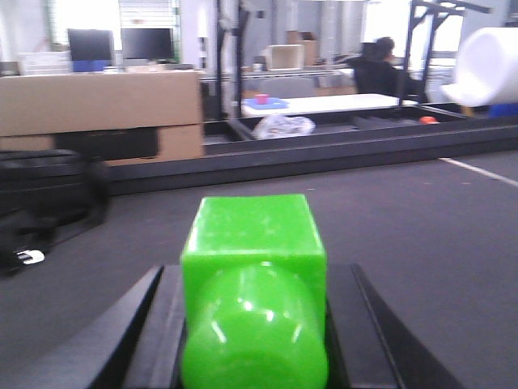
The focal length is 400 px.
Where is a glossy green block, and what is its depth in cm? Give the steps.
Pixel: (252, 267)
Edges: (184, 291), (325, 291)
Size in the image = 325 - 184 = 141 px
True size: about 3.1 cm
Depth = focal length * true size / size in the image = 400 * 3.1 / 141 = 8.8 cm
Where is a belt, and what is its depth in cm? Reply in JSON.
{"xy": [420, 243], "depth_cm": 72.2}
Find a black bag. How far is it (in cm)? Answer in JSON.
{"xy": [48, 194], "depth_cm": 77.1}
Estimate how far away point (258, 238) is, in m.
0.093
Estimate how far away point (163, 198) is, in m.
0.927
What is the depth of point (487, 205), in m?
0.878
